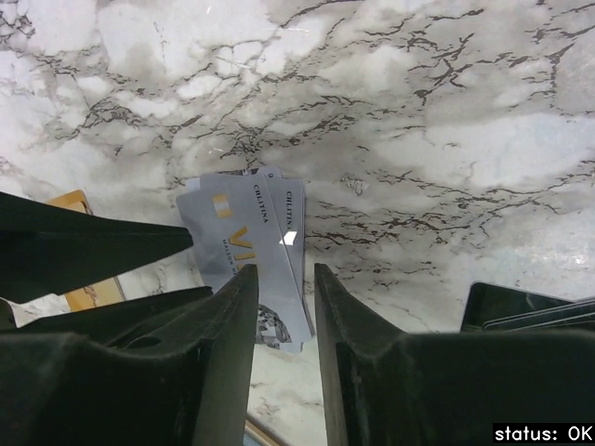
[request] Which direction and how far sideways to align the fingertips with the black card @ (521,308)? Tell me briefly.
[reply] Should be 0.092 m to the right.
